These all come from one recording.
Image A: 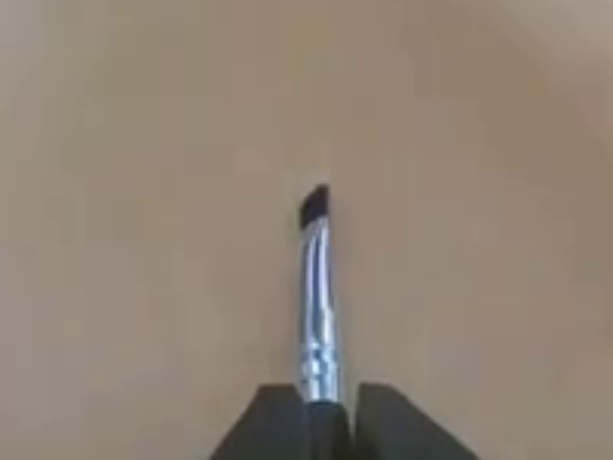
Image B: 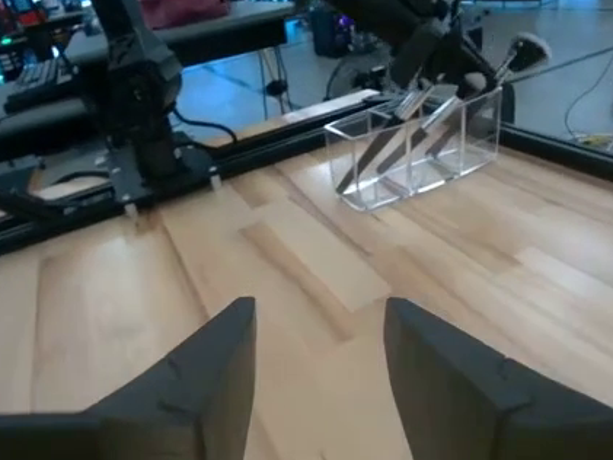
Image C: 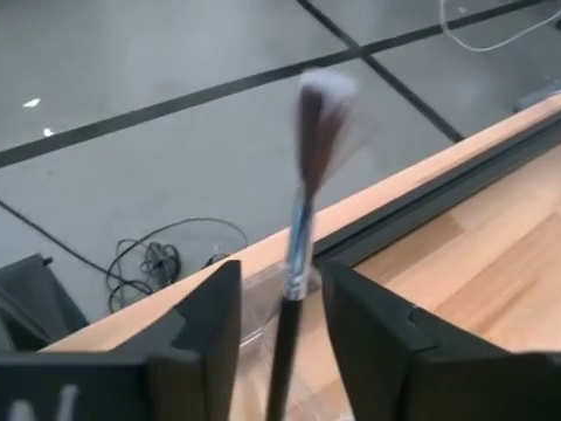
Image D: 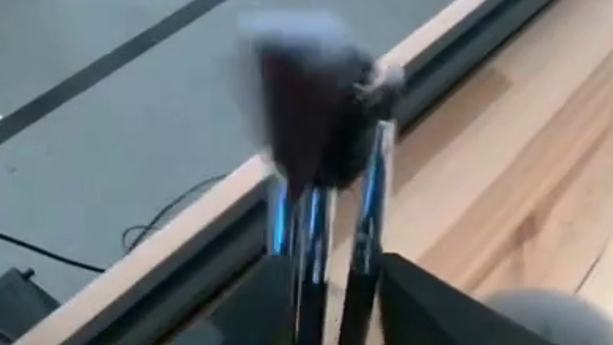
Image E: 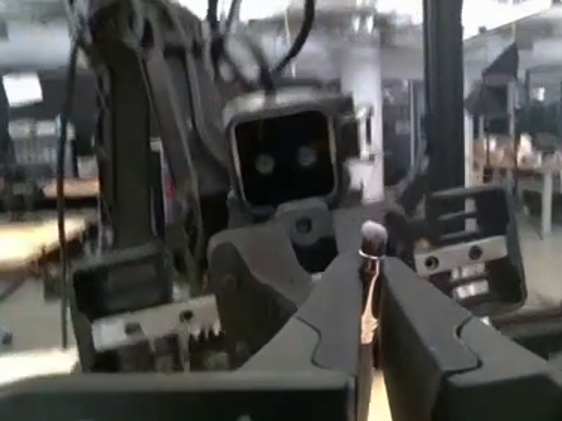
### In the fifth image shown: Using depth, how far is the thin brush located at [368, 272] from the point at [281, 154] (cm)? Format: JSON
{"answer_cm": 12.8}

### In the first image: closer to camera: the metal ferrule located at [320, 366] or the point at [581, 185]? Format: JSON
{"answer": "metal ferrule located at [320, 366]"}

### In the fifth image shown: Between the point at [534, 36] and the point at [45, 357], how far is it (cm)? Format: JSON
{"answer_cm": 470.9}

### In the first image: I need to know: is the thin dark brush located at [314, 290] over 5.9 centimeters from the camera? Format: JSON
{"answer": true}

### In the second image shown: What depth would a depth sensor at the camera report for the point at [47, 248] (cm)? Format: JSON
{"answer_cm": 50.2}

